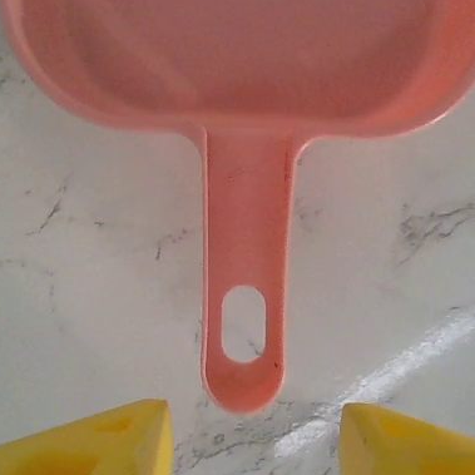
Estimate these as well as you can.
**Quick one: is the handle seen at (x=247, y=164) under 2 in wide? Answer yes or no.**
Yes.

**How long is the handle seen at (x=247, y=164) at its longest point? Report lengths in inches. Just the number.**
3.1

**What's the distance to the pink dustpan from the camera position? Report lengths in inches. Just the number.**
6.4

**Can you measure the handle seen at (x=247, y=164) to the pink dustpan seen at (x=256, y=67)? Report lengths in inches. Just the number.**
1.8

**At what distance from the camera does the handle seen at (x=247, y=164) appear? Report lengths in inches. Just the number.**
5.4

